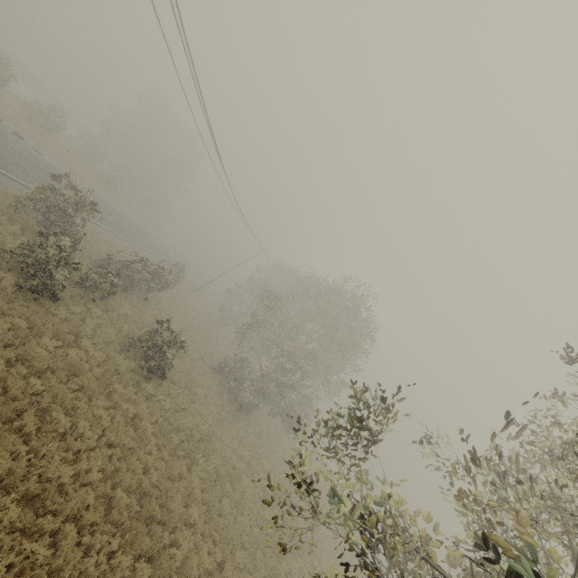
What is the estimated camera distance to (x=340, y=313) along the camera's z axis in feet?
85.9

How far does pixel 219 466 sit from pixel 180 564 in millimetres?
5415

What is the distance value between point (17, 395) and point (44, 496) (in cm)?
298

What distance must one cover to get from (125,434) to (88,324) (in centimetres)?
578

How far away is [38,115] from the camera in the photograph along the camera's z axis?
29.1 m

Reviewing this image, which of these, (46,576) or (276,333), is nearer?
(46,576)

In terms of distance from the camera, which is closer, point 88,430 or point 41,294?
point 88,430

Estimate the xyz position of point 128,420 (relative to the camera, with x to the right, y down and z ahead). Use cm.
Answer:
(-644, 528, 1161)

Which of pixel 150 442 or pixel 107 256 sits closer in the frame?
pixel 150 442

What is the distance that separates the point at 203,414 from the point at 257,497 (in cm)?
546

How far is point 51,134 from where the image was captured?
31.2m

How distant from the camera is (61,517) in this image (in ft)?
24.5

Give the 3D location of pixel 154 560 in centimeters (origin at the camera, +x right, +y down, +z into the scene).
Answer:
(-396, 802, 854)

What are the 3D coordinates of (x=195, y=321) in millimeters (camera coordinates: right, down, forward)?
(-10118, 3470, 31281)

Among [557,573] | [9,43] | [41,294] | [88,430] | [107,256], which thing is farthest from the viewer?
[9,43]

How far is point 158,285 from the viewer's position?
21219 mm

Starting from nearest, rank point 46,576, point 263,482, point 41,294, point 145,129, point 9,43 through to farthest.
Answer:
point 46,576, point 41,294, point 263,482, point 145,129, point 9,43

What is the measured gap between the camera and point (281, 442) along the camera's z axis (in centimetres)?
2680

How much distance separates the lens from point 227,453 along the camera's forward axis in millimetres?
16688

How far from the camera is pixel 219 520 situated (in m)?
11.7

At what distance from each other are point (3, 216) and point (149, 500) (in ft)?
46.9
